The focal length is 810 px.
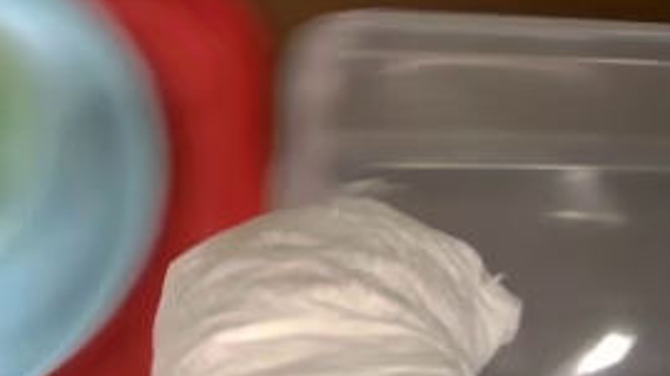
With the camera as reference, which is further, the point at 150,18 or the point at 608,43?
the point at 150,18

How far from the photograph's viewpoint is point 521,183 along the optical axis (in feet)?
1.107

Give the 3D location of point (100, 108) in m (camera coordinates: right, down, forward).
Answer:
(-0.086, -0.029, 0.296)

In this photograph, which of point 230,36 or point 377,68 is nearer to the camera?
point 377,68

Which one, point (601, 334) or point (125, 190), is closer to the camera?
point (125, 190)

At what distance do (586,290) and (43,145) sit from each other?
0.221m

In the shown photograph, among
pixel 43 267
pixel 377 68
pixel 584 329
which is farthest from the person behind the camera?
pixel 584 329

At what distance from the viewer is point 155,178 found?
301 mm

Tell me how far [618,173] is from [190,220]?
0.181 metres

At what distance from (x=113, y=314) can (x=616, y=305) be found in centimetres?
20.1

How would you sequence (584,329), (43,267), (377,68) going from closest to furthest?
(377,68) → (43,267) → (584,329)

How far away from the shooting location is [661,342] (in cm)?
33.2

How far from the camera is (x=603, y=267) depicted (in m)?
0.336

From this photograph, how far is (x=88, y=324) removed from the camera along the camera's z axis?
0.269 metres

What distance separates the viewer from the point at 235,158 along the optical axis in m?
0.317

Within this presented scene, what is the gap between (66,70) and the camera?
0.300 m

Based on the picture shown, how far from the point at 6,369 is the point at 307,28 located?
181 millimetres

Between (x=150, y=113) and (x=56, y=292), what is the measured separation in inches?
3.07

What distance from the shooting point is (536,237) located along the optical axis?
333 mm

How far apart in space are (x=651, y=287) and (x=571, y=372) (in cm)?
5.3

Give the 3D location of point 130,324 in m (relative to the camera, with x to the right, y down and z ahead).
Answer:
(-0.074, 0.050, 0.292)

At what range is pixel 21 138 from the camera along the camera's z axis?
0.961 feet

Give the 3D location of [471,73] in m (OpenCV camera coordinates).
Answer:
(0.042, -0.035, 0.247)
